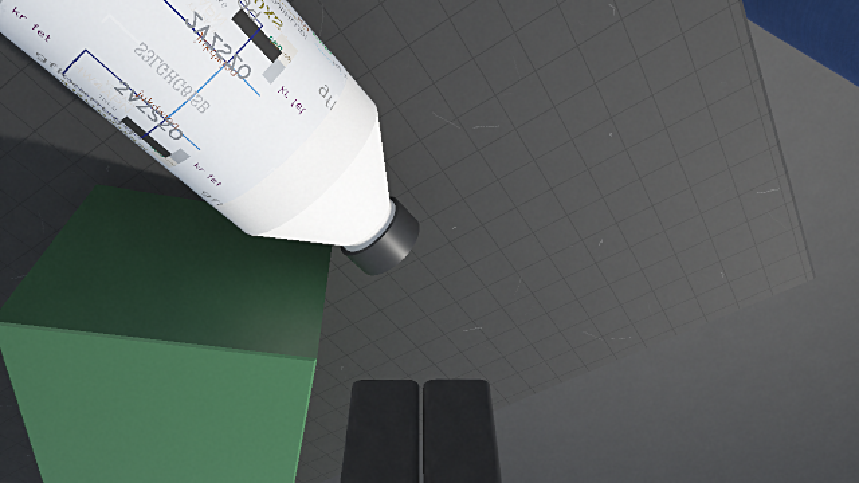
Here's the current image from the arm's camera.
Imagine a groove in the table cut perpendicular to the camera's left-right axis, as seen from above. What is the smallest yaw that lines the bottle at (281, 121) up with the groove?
32 deg
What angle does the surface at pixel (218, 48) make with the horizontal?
35 deg
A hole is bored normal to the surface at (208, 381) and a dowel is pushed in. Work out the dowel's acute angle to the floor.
90 deg
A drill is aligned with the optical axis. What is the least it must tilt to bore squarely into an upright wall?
52 deg
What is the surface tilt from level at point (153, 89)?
1 deg
